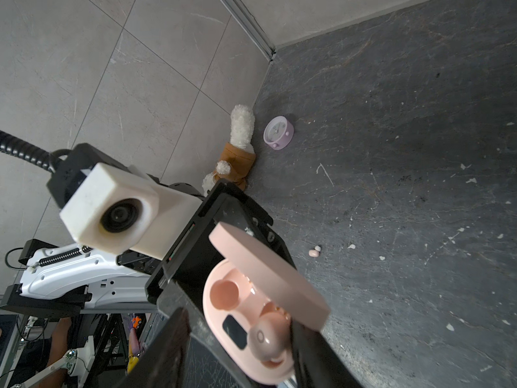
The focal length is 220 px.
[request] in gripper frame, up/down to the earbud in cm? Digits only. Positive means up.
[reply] -0.5
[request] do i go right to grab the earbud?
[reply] yes
